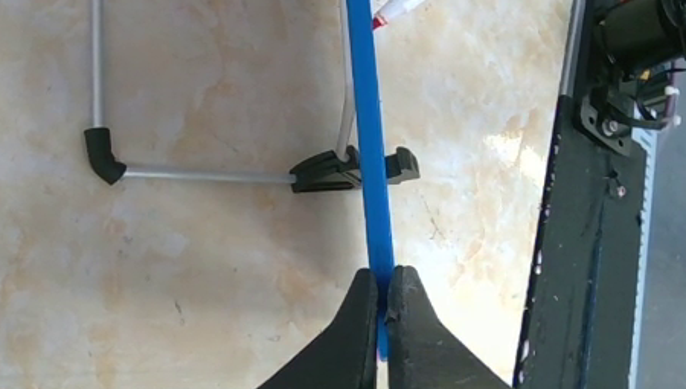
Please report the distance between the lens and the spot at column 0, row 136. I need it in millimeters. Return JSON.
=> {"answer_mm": 284}
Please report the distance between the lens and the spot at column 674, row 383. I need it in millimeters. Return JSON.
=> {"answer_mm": 528}
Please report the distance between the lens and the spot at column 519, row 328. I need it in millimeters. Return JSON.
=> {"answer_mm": 442}
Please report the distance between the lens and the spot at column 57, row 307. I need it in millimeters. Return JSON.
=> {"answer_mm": 283}
